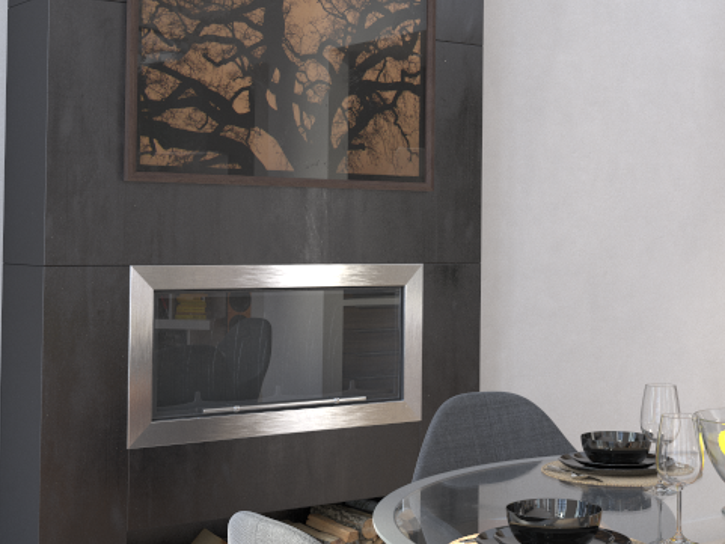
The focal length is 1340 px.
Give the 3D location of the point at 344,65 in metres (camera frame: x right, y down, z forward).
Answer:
(-0.06, -0.64, 4.15)

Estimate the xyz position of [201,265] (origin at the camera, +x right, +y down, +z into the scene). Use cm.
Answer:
(-46, -2, 391)

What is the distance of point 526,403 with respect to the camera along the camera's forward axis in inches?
137

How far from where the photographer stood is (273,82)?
4.01 m

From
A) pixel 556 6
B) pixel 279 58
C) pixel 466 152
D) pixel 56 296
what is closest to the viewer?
pixel 56 296

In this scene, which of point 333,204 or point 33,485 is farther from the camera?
point 333,204

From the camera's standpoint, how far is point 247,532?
1.96m

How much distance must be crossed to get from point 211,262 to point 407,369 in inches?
30.8

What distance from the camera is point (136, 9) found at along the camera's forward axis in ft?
12.3

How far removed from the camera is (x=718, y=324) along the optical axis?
563 centimetres

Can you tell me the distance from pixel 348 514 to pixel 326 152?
1.17 metres

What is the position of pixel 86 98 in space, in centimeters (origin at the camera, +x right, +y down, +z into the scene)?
(-75, -48, 371)

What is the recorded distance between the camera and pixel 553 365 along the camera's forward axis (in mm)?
5111

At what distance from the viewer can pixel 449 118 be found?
4.40 m

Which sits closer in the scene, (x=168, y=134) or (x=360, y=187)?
(x=168, y=134)

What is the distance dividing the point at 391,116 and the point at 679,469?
7.30 feet

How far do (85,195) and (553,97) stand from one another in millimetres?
2067

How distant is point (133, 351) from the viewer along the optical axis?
381cm

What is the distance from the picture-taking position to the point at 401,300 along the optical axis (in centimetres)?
433

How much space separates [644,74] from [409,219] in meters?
1.56

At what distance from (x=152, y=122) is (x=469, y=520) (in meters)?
1.77

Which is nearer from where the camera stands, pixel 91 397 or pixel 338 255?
pixel 91 397

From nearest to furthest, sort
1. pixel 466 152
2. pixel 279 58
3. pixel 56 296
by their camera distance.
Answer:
1. pixel 56 296
2. pixel 279 58
3. pixel 466 152
